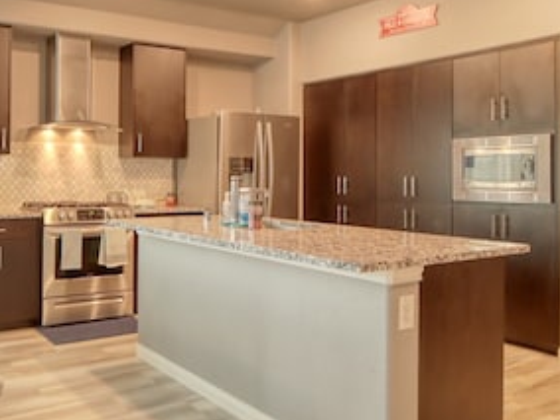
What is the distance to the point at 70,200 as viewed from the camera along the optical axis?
18.2 feet

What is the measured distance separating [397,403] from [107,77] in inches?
173

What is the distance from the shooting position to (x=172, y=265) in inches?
146

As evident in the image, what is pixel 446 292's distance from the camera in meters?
2.61

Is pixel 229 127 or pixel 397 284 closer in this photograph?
pixel 397 284

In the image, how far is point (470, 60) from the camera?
453 cm

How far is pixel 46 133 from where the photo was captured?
17.8ft

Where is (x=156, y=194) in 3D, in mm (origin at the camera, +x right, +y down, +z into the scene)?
(-1251, -170, 6080)

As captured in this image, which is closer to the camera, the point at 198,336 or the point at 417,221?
the point at 198,336

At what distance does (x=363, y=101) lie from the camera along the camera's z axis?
5424mm

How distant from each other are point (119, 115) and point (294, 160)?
1.76 meters

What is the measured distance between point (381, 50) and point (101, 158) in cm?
278

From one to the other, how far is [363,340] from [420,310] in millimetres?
275

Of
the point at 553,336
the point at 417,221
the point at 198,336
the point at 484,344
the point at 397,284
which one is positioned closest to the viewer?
the point at 397,284

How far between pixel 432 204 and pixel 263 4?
7.51 feet

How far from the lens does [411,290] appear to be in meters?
2.37

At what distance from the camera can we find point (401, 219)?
5.11 meters

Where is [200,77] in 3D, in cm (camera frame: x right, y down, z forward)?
(-85, -139, 625)

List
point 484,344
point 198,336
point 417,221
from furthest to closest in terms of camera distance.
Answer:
point 417,221, point 198,336, point 484,344

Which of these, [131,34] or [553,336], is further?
[131,34]

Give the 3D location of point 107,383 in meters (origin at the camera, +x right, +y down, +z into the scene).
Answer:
(-1.01, 1.00, 3.59)

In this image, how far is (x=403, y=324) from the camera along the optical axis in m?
2.36

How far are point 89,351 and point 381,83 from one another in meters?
3.18
